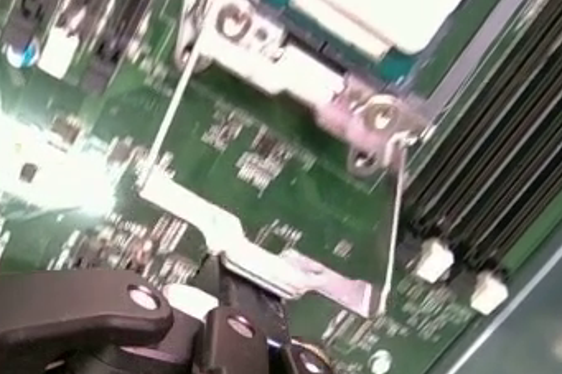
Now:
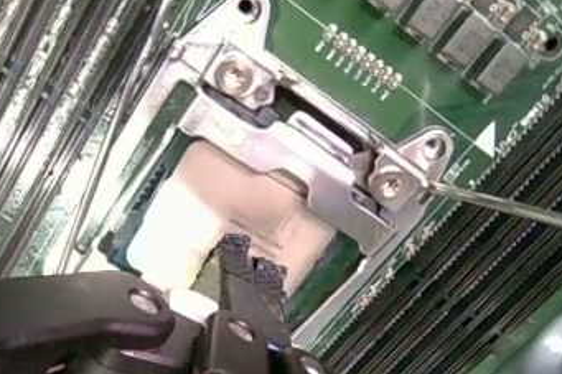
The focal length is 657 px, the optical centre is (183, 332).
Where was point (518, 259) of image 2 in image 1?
out of view
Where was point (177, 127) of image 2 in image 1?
out of view
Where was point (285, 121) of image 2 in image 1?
out of view
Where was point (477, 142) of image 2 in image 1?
out of view
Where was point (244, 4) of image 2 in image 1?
out of view
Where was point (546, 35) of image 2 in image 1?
out of view
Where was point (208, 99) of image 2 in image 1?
out of view
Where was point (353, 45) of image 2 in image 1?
out of view
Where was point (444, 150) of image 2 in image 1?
out of view
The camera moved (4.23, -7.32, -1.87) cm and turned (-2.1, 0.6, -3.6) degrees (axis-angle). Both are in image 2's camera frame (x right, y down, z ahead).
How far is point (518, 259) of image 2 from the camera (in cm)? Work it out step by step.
Same point in image 1: out of view, so can't triangulate
Estimated depth ~ 17.0 cm
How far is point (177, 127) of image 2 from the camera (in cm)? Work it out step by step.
Same point in image 1: out of view, so can't triangulate
Estimated depth ~ 15.6 cm
